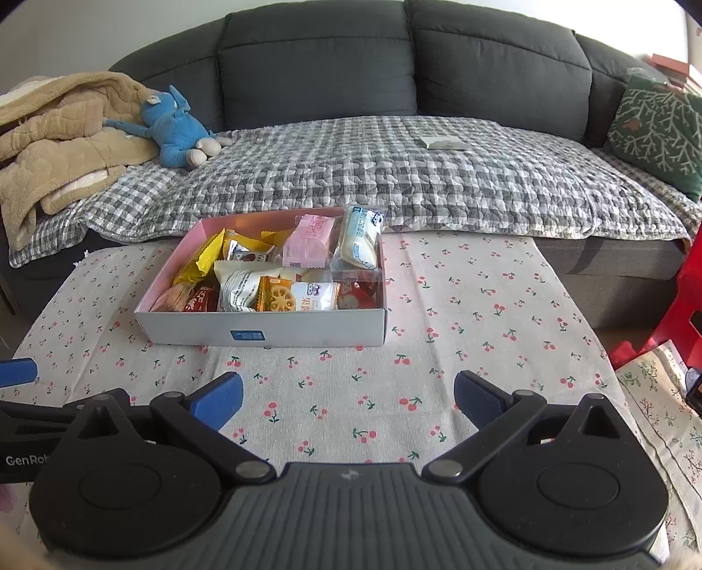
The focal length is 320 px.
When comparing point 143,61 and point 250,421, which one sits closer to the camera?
point 250,421

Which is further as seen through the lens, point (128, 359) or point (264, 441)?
point (128, 359)

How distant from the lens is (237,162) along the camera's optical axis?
1.801 ft

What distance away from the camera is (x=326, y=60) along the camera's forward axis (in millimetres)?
714

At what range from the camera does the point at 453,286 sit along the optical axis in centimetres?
34.7

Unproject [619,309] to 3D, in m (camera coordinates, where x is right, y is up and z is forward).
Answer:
(0.601, -0.026, 0.535)

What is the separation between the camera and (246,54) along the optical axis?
2.338ft

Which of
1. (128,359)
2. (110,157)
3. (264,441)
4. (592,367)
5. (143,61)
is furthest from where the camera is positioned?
(143,61)

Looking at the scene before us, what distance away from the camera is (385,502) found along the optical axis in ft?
0.157

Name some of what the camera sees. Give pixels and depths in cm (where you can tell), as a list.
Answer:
- cherry-print tablecloth (483, 315): 31.1 cm
- pink wrapped cake (309, 243): 28.4 cm
- clear-wrapped white bun (358, 239)

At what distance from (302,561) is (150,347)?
1.128 feet

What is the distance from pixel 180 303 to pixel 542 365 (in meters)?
0.350

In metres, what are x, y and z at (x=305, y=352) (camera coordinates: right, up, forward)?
(-0.038, -0.049, 0.290)

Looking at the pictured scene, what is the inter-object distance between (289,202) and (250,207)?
0.061 metres

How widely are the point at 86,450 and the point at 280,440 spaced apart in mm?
191

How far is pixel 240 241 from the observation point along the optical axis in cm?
35.2

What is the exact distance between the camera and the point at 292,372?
27.3 centimetres

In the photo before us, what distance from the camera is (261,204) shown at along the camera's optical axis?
44.9 cm
